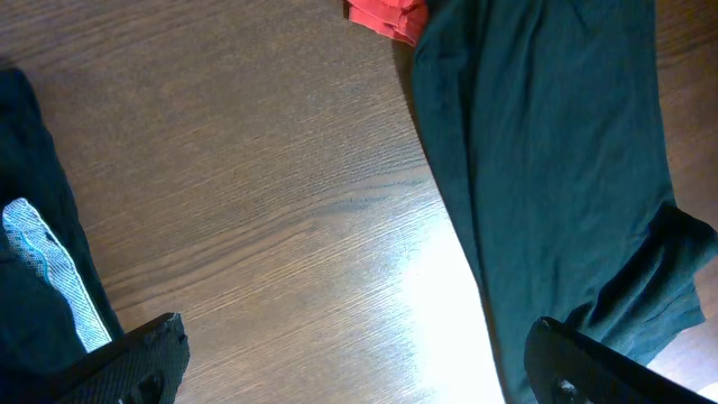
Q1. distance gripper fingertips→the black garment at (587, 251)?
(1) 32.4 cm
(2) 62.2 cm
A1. 1

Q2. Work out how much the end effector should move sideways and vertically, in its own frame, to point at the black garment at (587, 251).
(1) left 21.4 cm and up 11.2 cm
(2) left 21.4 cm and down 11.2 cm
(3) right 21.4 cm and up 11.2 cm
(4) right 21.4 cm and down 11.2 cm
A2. 4

